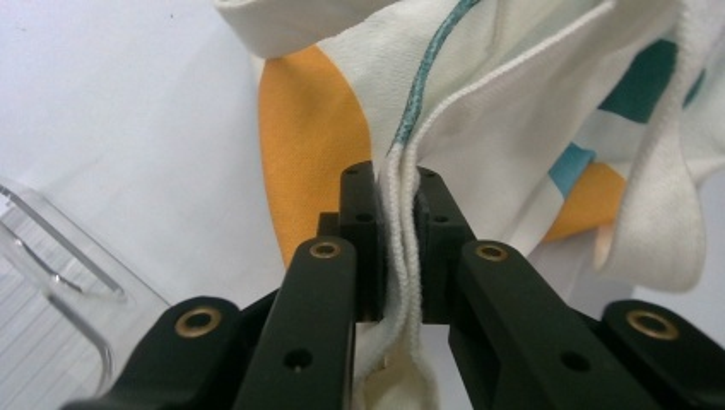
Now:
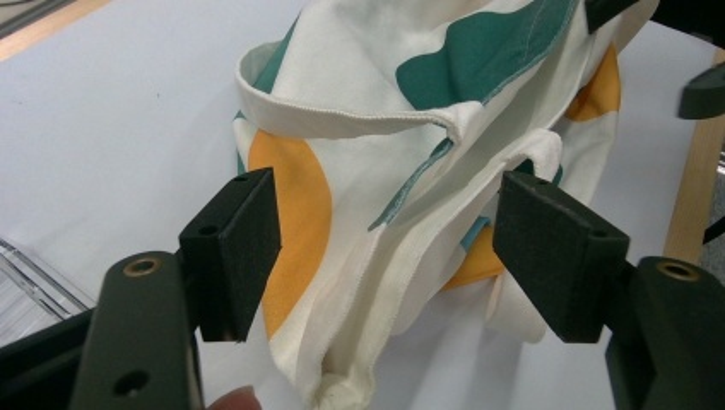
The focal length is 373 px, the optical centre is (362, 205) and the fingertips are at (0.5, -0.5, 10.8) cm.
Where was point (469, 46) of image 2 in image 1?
out of view
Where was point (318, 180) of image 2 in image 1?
[348, 106]
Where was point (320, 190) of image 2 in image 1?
[351, 120]
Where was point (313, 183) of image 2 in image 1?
[341, 112]
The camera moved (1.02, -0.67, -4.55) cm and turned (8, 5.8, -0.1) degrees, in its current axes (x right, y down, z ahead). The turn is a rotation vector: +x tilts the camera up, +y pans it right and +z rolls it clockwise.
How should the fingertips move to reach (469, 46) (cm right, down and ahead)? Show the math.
In image 1: out of view, so can't triangulate
Depth by eye ≈ 24.5 cm
Right of the camera = (x − centre x) × depth / focal length = (469 − 362) × 24.5 / 373 = 7.0 cm
Down from the camera = (y − centre y) × depth / focal length = (46 − 205) × 24.5 / 373 = -10.4 cm
Offset = (right, down, depth) − fingertips = (7.0, -10.4, 24.5) − (0.5, -0.5, 10.8) = (6.5, -9.9, 13.7) cm
If I closed now, would that point be between the fingertips? no
